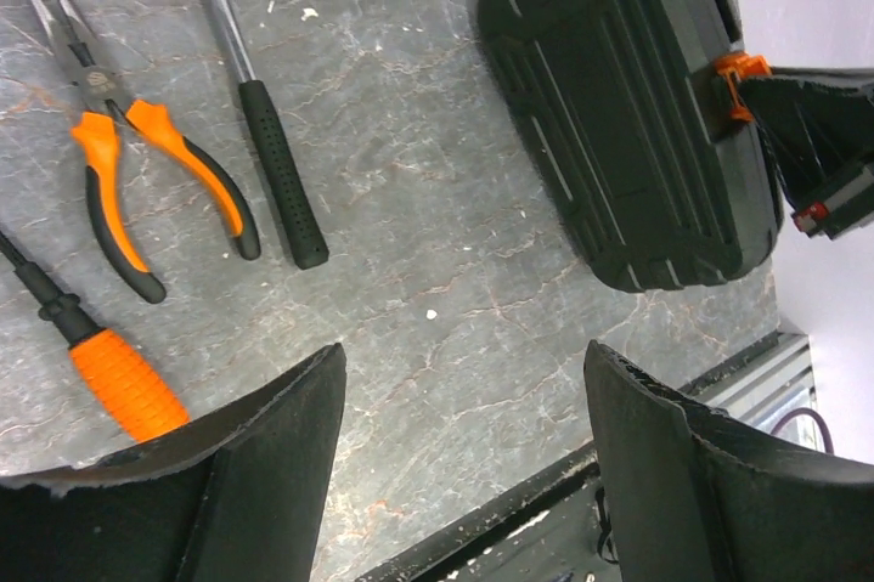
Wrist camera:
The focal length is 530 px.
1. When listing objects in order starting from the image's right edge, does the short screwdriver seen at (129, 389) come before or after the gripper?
after
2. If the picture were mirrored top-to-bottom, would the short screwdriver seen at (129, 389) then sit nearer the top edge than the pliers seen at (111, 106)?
yes
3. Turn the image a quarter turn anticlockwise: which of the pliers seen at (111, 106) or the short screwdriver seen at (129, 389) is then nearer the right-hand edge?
the short screwdriver
